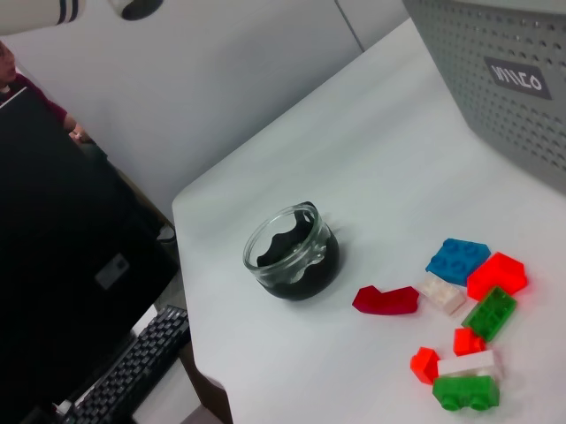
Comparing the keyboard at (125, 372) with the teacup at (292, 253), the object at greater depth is the keyboard.
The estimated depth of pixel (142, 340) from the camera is 88.3 cm.
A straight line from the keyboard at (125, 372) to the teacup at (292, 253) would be 52.6 cm long.
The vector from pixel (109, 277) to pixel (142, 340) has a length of 16.2 cm.
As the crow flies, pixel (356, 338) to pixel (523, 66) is 20.9 cm.
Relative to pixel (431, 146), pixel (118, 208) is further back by 24.7 cm.
